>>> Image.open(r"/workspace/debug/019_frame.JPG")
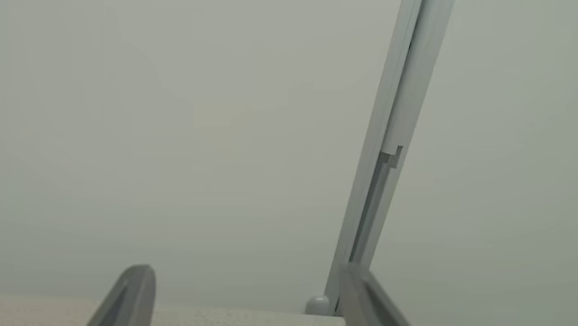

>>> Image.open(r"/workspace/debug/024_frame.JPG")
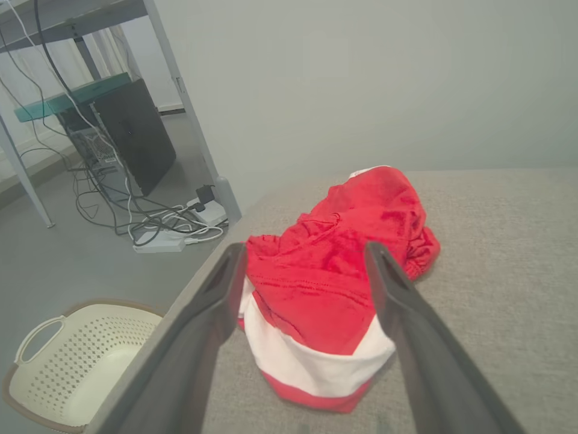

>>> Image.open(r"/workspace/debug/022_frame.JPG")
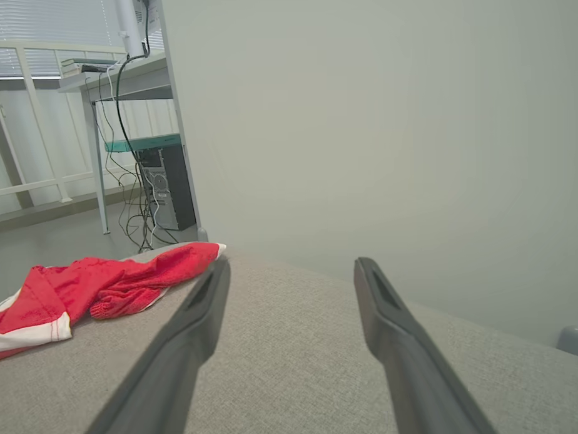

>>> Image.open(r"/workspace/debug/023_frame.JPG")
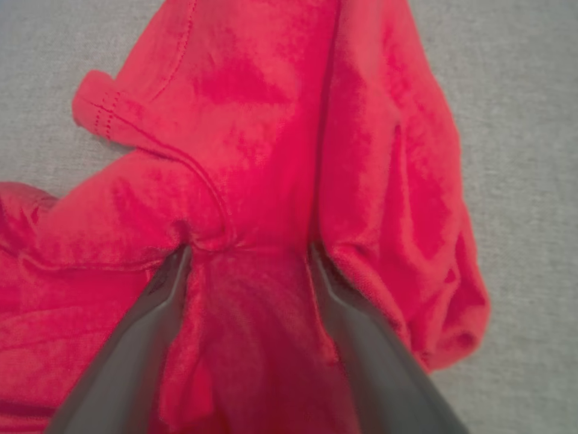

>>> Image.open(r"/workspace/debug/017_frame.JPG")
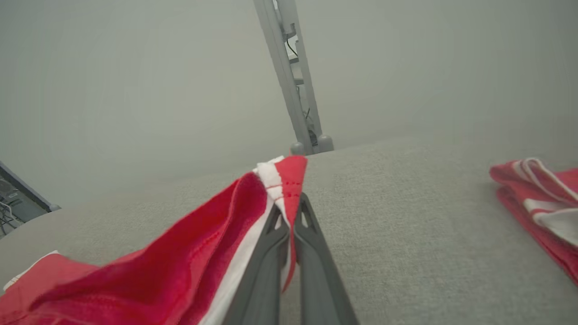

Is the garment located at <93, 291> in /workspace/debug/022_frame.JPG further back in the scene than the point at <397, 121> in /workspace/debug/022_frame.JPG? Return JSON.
{"result": false}
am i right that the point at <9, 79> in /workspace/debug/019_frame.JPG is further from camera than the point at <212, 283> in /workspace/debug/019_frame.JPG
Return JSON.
{"result": false}
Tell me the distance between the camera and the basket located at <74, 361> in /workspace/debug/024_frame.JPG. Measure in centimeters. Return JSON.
{"result_cm": 67.7}
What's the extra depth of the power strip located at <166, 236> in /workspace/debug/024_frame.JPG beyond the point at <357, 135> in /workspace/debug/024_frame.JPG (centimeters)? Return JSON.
{"result_cm": 45.7}
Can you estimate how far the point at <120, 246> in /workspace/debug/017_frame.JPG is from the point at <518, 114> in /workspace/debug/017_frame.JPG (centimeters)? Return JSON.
{"result_cm": 83.2}
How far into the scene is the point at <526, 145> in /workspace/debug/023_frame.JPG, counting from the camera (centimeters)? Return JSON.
{"result_cm": 13.4}
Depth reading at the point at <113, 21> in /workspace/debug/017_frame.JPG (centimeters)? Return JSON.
{"result_cm": 45.3}
